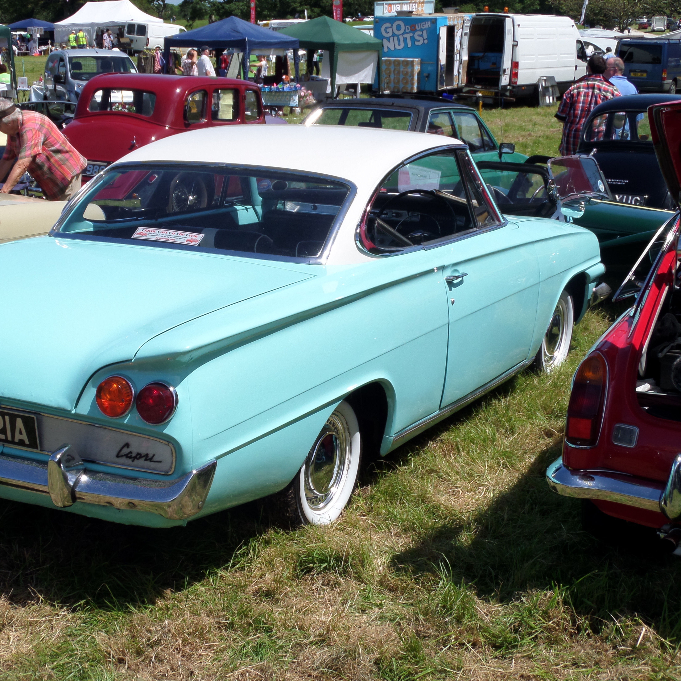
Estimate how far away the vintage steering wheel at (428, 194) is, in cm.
611.5
